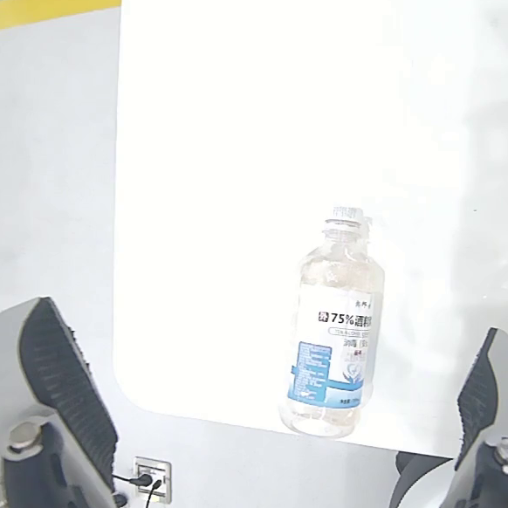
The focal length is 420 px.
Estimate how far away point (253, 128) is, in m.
0.377
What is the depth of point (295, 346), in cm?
32.6
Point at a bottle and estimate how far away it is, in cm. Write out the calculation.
Pixel: (335, 338)
Opposite edges: (319, 436), (354, 207)
Apparent span = √((354 − 319)² + (436 − 207)²) = 232 px
Real span ≈ 17.9 cm
Depth = focal length × real span / apparent span = 420 × 17.9 / 232 = 32.4 cm
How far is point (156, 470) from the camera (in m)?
1.112
